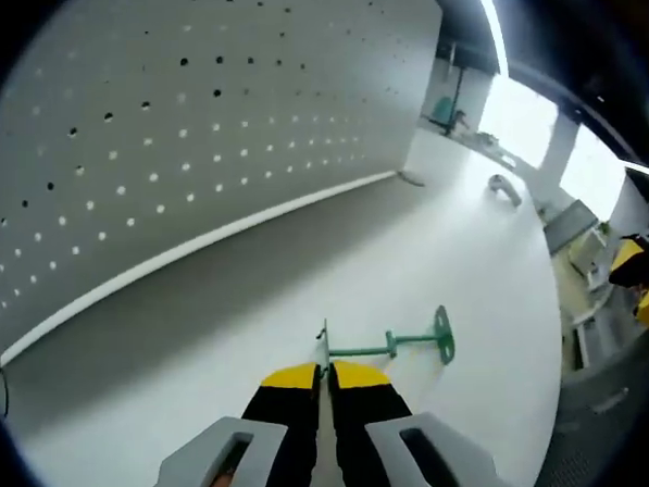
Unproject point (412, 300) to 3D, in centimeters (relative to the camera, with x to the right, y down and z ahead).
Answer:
(7.3, 4.6, 17.7)

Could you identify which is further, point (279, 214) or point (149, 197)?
point (279, 214)

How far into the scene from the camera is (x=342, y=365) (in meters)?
0.094

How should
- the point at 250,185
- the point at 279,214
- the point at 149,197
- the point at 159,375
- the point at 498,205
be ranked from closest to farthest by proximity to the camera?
the point at 159,375
the point at 149,197
the point at 250,185
the point at 279,214
the point at 498,205

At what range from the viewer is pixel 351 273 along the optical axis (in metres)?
0.192

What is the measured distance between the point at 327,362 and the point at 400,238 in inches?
6.49

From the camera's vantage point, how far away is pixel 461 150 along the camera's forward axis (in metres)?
1.074

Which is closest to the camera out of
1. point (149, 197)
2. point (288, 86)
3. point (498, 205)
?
point (149, 197)

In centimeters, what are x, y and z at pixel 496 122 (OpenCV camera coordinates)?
(349.0, -251.1, 323.9)

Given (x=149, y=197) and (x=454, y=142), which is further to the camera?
(x=454, y=142)

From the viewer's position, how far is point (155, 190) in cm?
12.9

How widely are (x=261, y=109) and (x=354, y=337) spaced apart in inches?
7.27

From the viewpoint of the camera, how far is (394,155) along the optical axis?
370 millimetres

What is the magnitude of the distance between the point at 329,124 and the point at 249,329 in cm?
20.9

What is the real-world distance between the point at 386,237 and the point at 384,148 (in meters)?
0.171

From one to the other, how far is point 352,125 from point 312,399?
0.269 m

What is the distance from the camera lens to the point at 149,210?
13.1 cm

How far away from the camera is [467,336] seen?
6.01 inches

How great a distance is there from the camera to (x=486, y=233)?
0.304 metres

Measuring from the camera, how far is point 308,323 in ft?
0.485

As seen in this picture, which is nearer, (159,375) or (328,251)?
(159,375)

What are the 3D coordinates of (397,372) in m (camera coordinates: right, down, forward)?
(0.047, 0.082, 0.127)

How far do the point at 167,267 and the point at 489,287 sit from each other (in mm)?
318
